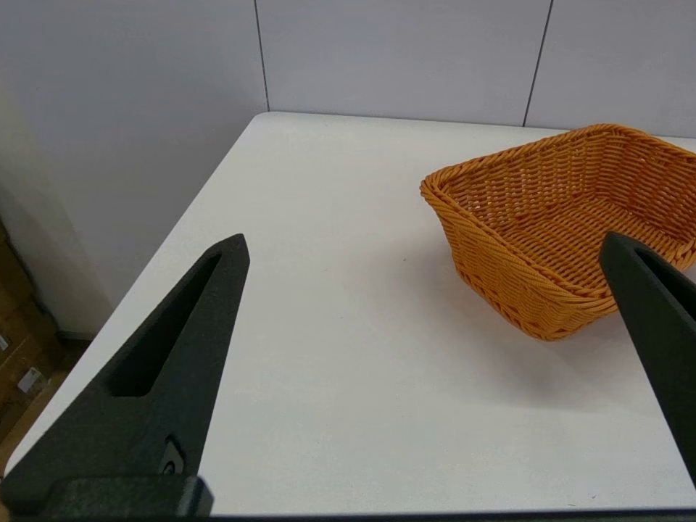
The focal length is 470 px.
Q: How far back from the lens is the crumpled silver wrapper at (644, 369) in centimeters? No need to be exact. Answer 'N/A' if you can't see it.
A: N/A
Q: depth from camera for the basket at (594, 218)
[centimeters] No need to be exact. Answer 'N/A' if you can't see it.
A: 49
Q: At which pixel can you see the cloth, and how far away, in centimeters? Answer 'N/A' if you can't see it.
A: N/A
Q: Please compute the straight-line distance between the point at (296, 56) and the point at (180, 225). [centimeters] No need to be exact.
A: 31
